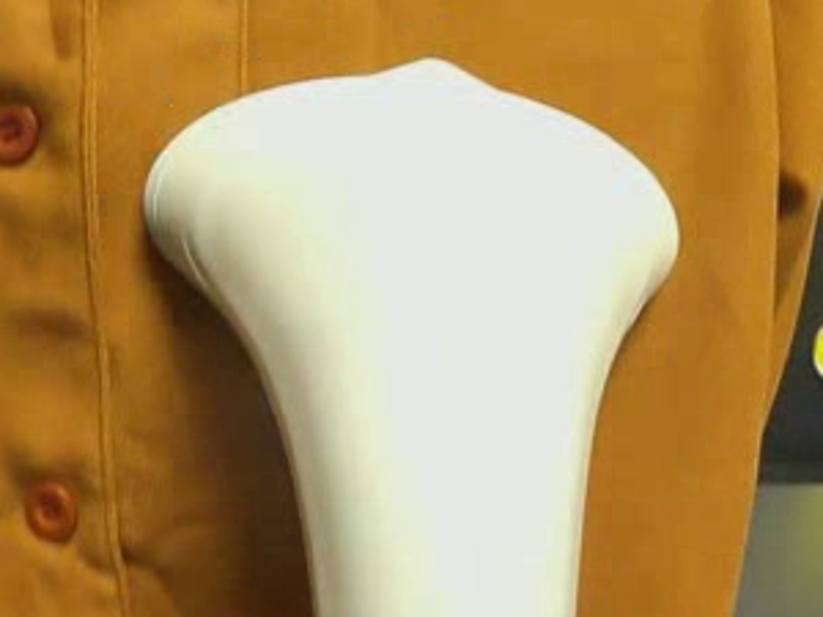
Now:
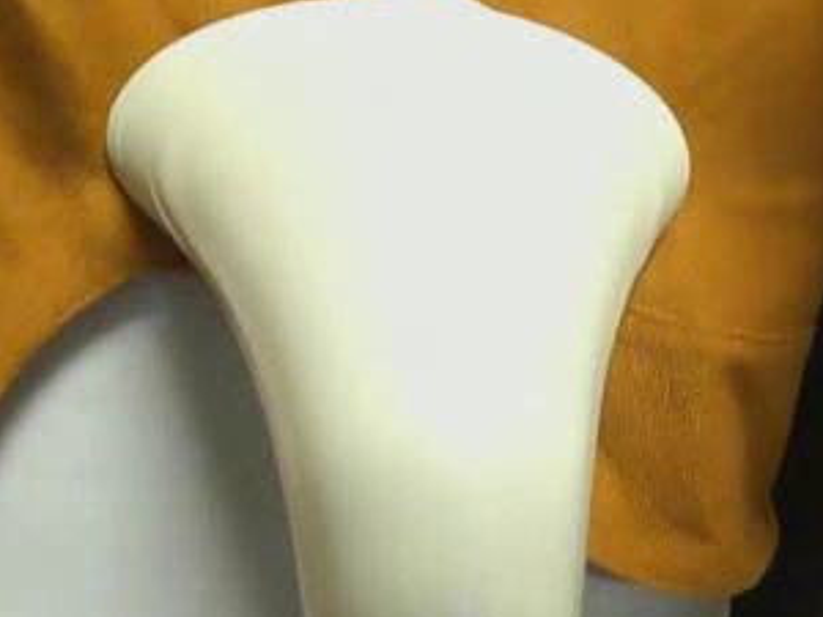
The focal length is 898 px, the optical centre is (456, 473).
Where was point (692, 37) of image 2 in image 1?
out of view
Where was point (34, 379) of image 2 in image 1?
out of view
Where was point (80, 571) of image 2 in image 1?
out of view
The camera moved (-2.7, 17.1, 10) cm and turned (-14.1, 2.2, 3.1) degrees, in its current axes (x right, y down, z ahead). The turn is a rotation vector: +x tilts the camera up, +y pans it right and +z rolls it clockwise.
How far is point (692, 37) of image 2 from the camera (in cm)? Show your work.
Same point in image 1: out of view, so can't triangulate
Depth by eye ≈ 15.3 cm
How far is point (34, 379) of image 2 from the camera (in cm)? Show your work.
Same point in image 1: out of view, so can't triangulate
Depth by eye ≈ 17.0 cm
